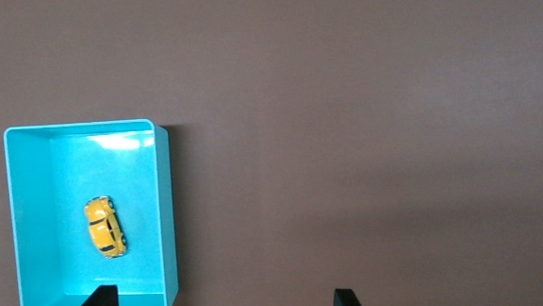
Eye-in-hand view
Prompt: How long is the yellow beetle car, in inches? Roughly is fine. Just the number.
Response: 4

